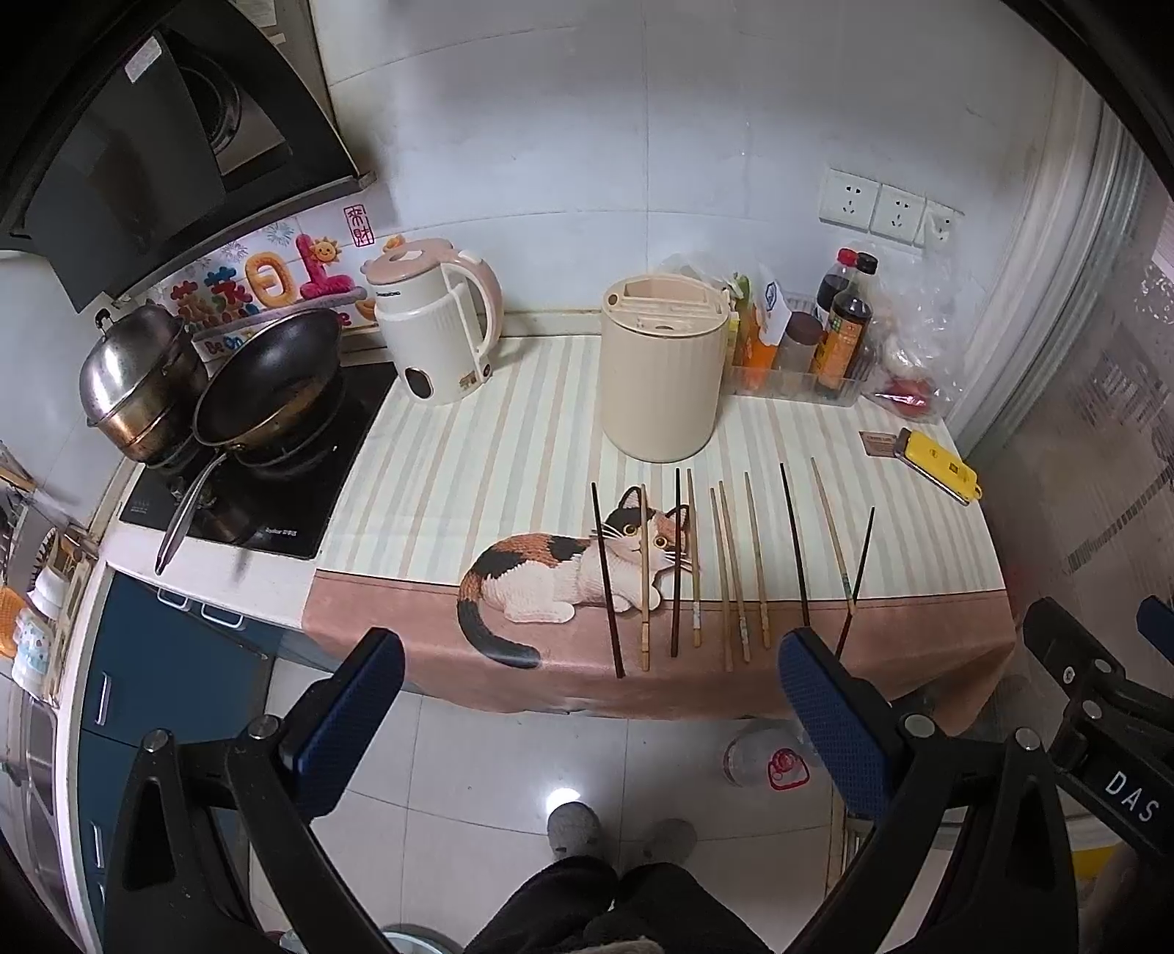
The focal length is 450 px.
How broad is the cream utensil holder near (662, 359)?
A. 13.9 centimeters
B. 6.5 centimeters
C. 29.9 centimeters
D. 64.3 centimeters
A. 13.9 centimeters

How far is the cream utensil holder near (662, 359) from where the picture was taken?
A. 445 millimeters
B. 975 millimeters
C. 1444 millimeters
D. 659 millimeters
A. 445 millimeters

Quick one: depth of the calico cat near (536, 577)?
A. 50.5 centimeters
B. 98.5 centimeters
A. 50.5 centimeters

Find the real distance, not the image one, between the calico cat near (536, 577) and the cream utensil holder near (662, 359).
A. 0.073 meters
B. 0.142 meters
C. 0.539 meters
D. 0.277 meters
D. 0.277 meters

